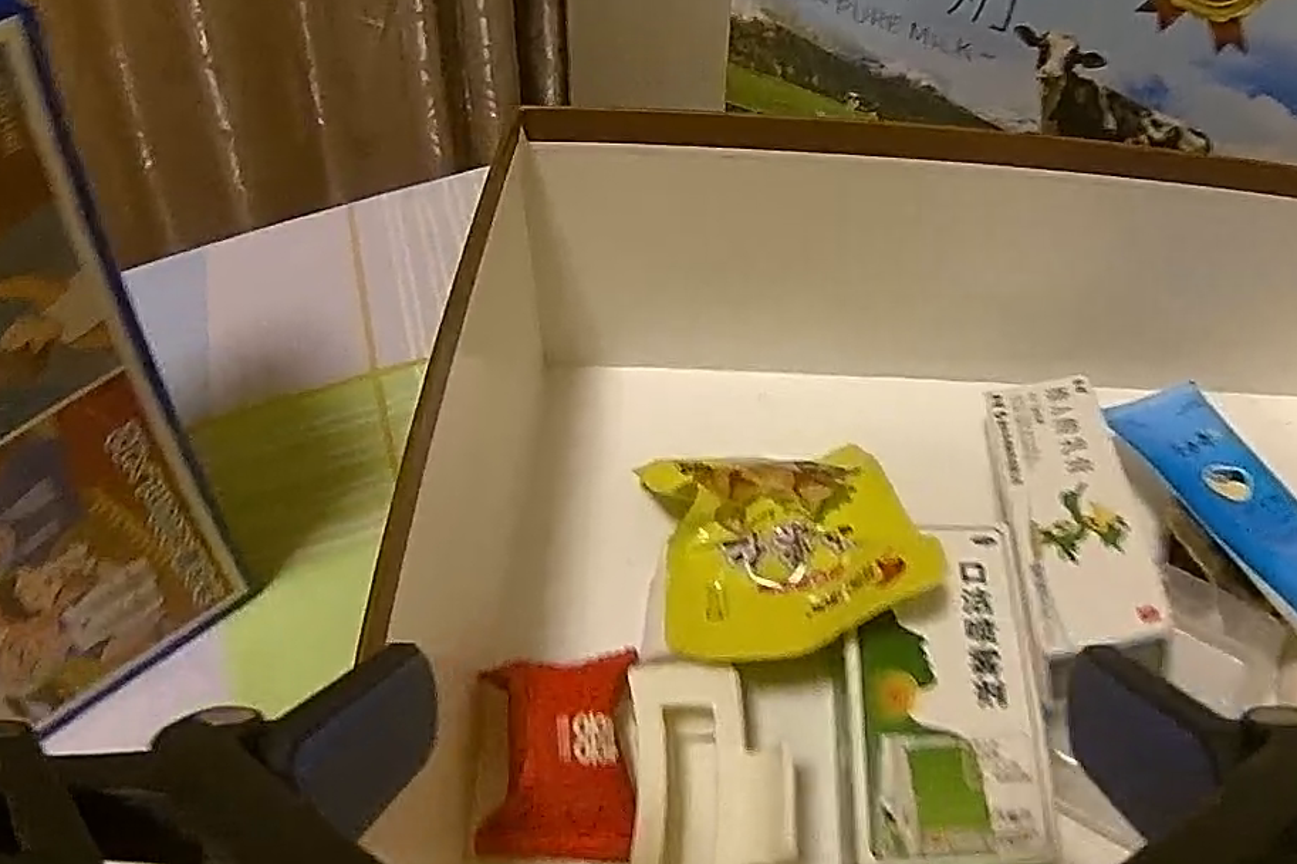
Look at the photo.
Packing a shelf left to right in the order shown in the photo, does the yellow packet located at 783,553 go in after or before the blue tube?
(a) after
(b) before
b
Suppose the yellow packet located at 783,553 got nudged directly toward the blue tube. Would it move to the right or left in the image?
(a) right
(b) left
a
